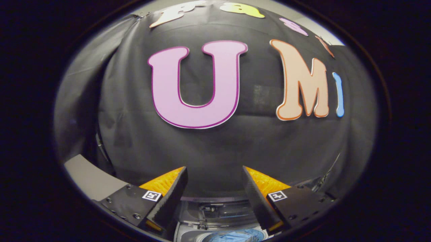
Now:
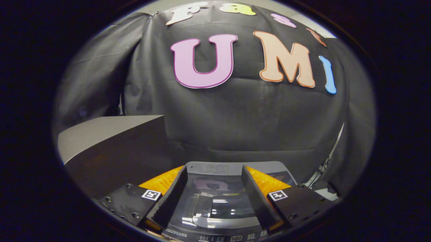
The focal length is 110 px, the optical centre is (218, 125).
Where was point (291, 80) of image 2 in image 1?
[308, 113]
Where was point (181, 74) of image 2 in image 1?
[161, 105]
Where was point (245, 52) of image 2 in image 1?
[256, 73]
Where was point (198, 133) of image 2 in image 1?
[191, 177]
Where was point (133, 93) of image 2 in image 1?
[107, 125]
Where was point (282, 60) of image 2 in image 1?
[303, 86]
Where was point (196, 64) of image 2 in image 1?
[183, 90]
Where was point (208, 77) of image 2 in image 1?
[201, 112]
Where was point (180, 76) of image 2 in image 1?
[161, 108]
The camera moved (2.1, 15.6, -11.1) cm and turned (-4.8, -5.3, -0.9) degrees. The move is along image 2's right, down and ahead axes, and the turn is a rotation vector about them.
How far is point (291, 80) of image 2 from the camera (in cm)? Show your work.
Same point in image 1: (308, 113)
Lens distortion: too large to triangulate
Estimated depth ≈ 35.1 cm
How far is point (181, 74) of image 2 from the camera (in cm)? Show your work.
Same point in image 1: (161, 105)
Lens distortion: too large to triangulate
Estimated depth ≈ 41.4 cm
